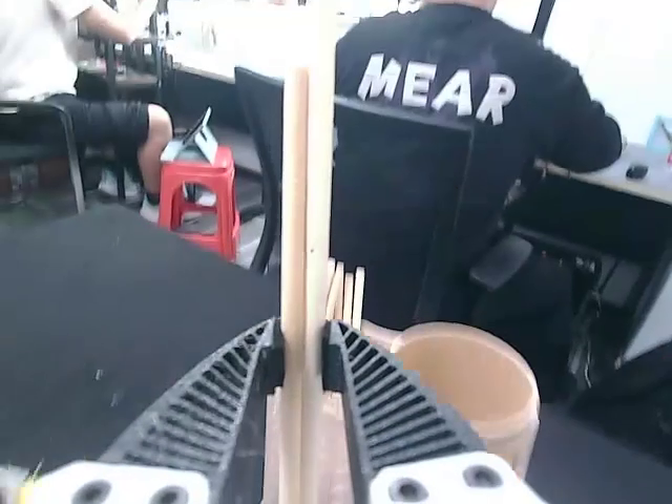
The depth of the point at (399,124) is 72cm.
The point at (496,107) lies at a distance from the point at (655,56) of about 139cm.
Seen from the camera, the point at (526,74) lies at a depth of 79cm.
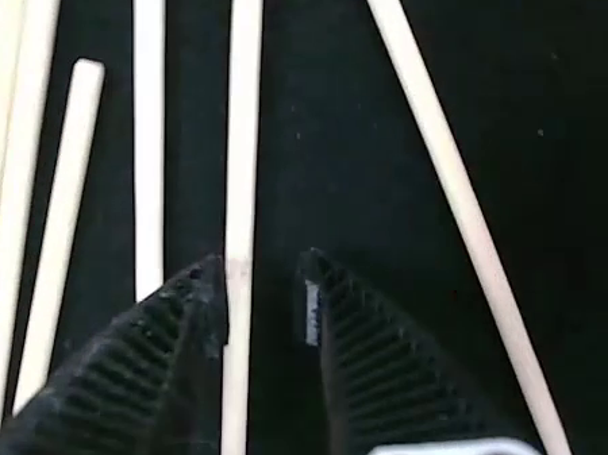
The depth of the point at (584,93) is 14cm.
The point at (226,85) lies at a distance from the point at (68,274) of about 5cm.
Seen from the camera, the point at (518,323) lies at a depth of 15cm.
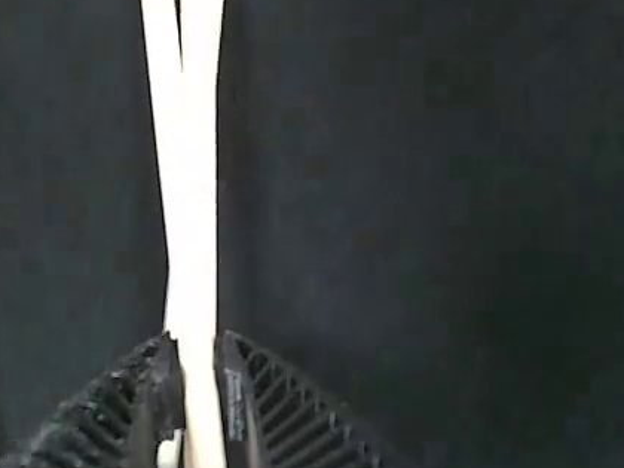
The depth of the point at (245,158) is 14cm.
The point at (494,20) lies at a distance from the point at (141,384) of about 11cm.
Seen from the camera, the point at (494,20) lies at a depth of 15cm.
